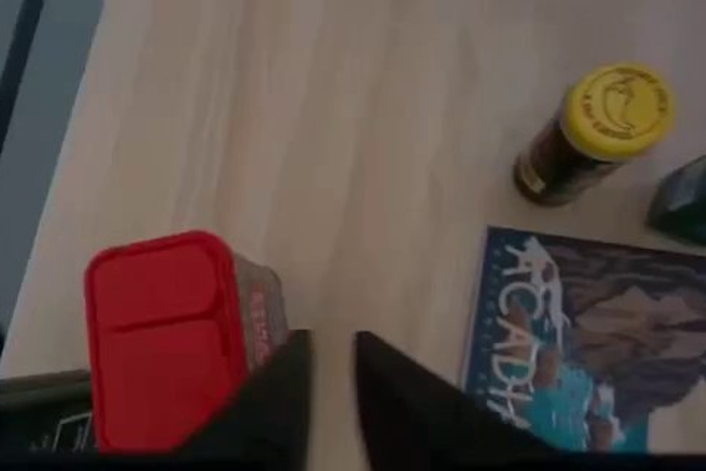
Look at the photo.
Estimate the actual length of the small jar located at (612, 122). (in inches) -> ~4.2 in
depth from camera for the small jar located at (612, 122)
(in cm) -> ~23.8 cm
